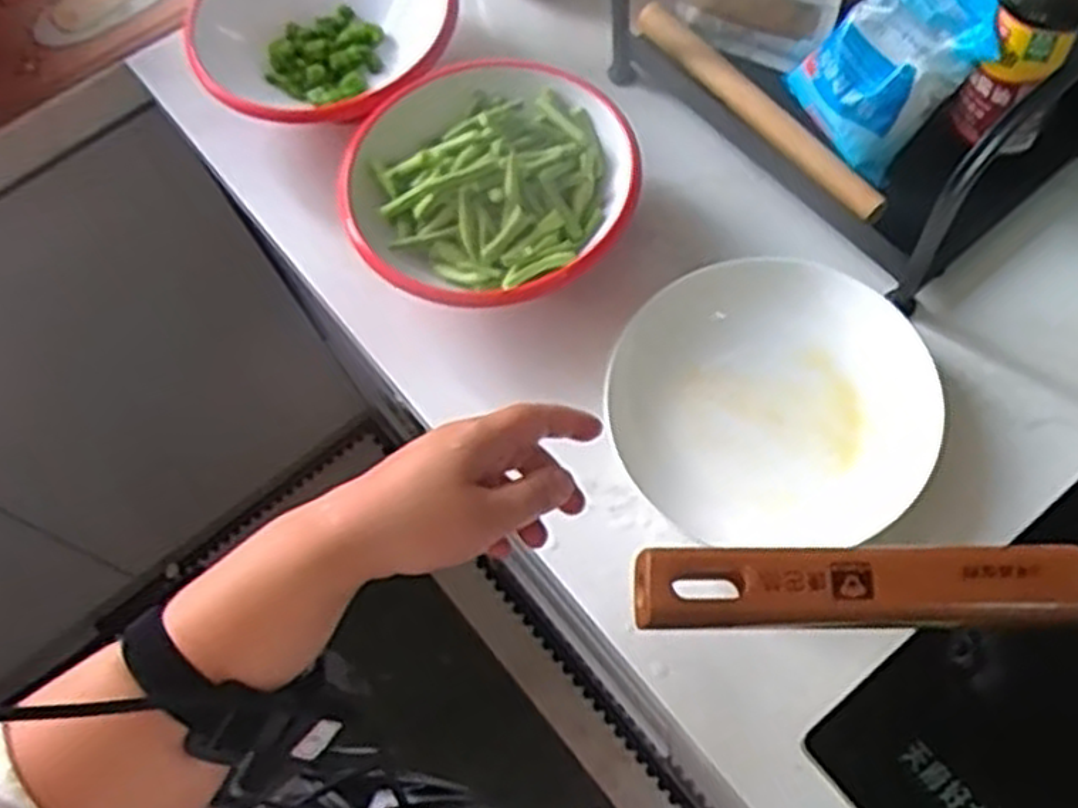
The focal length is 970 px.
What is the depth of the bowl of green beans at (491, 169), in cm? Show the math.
Edge pixels: (338, 183), (642, 183)
Physical size ≈ 20.9 cm
Size in pixels = 642 - 338 = 304 px
Depth = focal length × physical size / size in pixels = 970 × 20.9 / 304 = 66.7 cm
